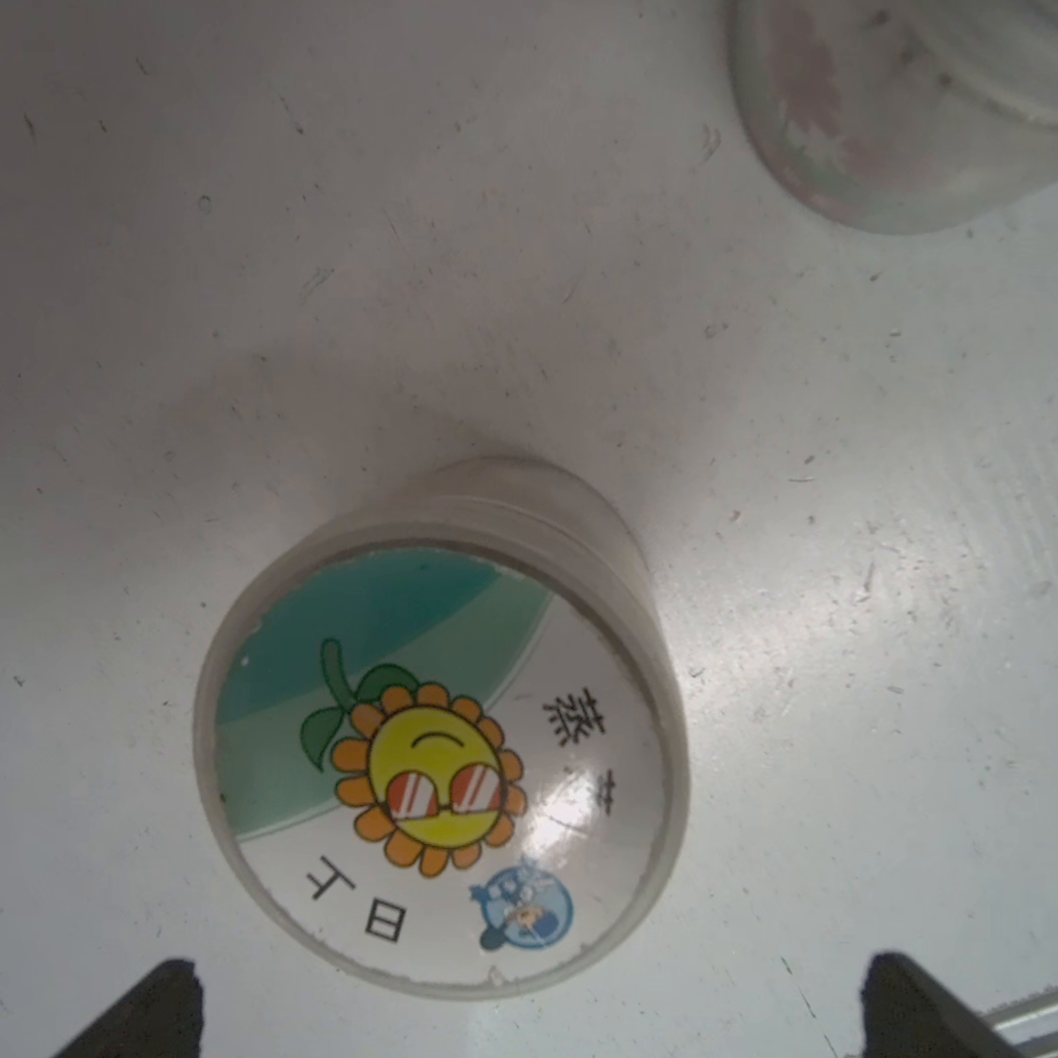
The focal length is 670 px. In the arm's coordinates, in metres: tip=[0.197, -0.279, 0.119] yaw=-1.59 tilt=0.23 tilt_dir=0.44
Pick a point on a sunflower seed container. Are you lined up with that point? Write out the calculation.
Sunflower seed container: at (441, 725)
Going straight down, the gripper lands at: (512, 889)
Gap right in the picture ~ -0.012 m
Gap up in the picture ~ 0.027 m
Picture right, in the arm's axes = (cos(yaw), sin(yaw)) = (cos(-1.59), sin(-1.59)) = (-0.019, -1.000)
Picture up, in the arm's axes = (-sin(yaw), cos(yaw)) = (1.000, -0.019)
Move = gap right * picture right + gap up * picture up = -0.012 * (-0.019, -1.000) + 0.027 * (1.000, -0.019) = (0.027, 0.011) m
New position = tip + move = (0.197, -0.279) + (0.027, 0.011) = (0.224, -0.268) m
Length of the move = sqrt(0.027**2 + 0.011**2) = 0.029 m
Lined up (within 0.02 m)? 0.029 >= 0.02, so no
